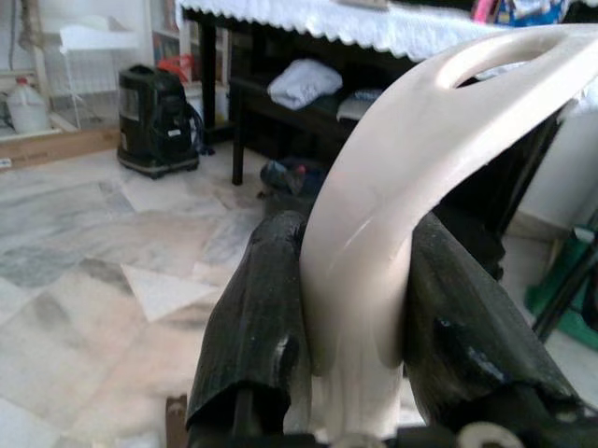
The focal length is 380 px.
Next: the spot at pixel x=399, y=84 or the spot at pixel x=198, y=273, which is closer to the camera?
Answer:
spot at pixel x=399, y=84
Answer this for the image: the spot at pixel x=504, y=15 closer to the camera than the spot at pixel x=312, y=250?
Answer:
no
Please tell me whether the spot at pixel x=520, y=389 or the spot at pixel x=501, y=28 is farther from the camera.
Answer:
spot at pixel x=501, y=28
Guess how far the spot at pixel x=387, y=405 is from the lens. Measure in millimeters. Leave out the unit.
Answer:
79
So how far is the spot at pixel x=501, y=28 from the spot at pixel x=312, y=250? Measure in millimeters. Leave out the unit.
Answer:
1148
